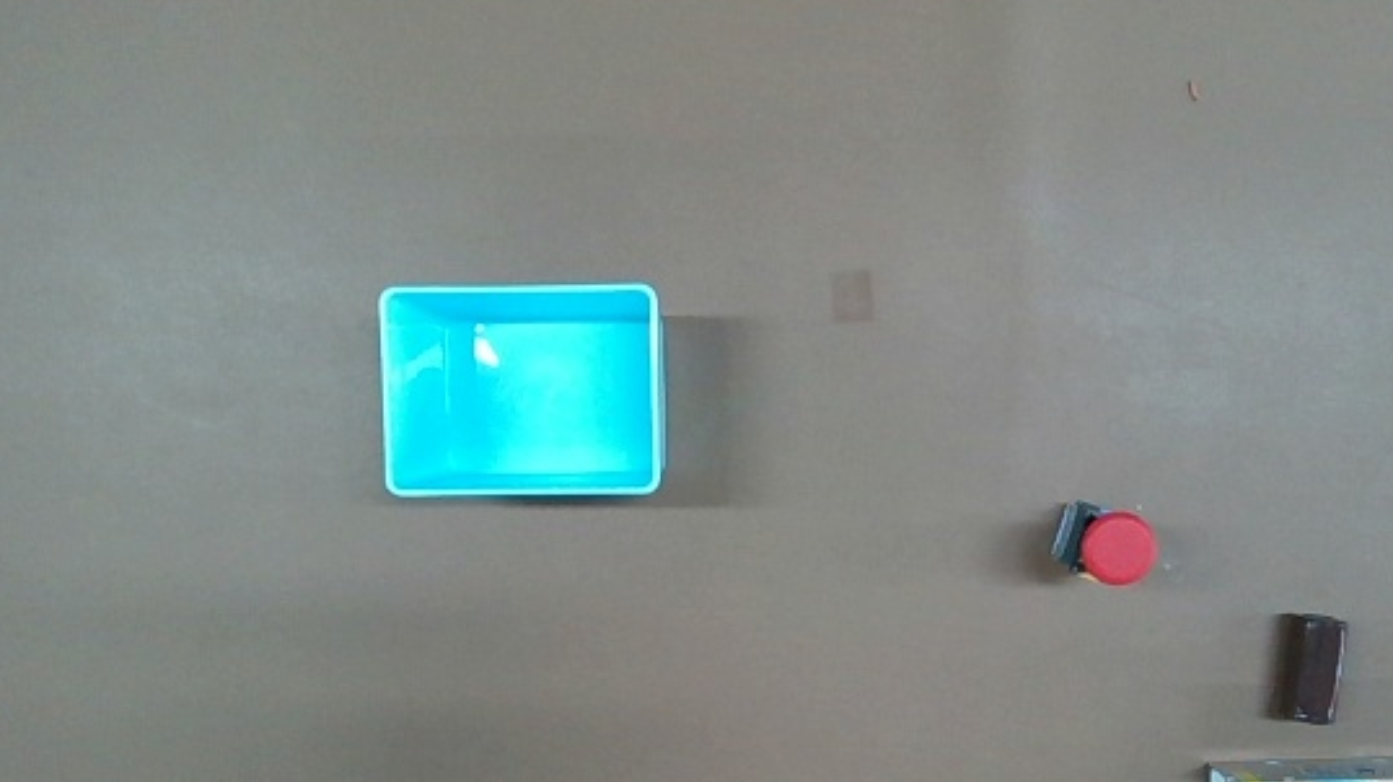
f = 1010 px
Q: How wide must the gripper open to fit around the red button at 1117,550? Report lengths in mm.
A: 40 millimeters
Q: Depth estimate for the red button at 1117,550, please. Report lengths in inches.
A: 20.8 inches
